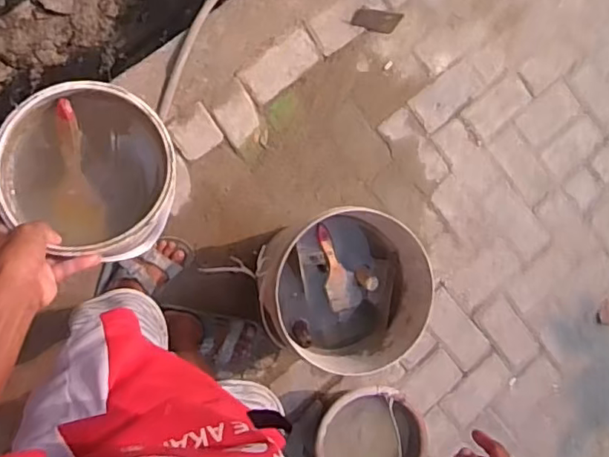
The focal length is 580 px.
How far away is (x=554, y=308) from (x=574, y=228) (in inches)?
8.30

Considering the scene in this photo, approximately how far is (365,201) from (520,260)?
426 mm

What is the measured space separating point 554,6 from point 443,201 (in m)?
0.604

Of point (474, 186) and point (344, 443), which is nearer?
point (344, 443)

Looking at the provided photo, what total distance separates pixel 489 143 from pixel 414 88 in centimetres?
23.9

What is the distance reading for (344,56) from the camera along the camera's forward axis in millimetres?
1372

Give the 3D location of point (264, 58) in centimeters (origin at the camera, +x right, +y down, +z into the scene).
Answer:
(-9.4, -39.6, 131.1)

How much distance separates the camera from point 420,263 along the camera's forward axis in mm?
1096

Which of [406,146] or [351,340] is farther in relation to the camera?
[406,146]

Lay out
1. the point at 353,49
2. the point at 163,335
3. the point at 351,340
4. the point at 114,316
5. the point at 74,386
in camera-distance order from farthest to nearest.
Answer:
the point at 353,49 → the point at 351,340 → the point at 163,335 → the point at 114,316 → the point at 74,386

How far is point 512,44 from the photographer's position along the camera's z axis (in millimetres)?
1481

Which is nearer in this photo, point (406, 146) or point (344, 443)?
point (344, 443)

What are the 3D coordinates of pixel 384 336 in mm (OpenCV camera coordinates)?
(157, 211, 1161)

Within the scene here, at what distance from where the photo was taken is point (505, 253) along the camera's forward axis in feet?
4.806

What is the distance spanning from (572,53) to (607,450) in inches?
40.88

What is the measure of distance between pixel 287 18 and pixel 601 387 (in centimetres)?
122.3

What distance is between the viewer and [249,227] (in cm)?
134.8

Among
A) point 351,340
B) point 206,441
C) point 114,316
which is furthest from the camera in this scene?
point 351,340

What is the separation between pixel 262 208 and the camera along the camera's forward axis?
4.442ft

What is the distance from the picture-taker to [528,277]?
1469mm

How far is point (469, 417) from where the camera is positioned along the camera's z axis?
1.438 m

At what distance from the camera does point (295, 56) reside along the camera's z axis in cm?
133.6

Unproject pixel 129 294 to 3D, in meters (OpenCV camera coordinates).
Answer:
(-0.256, 0.094, 0.850)
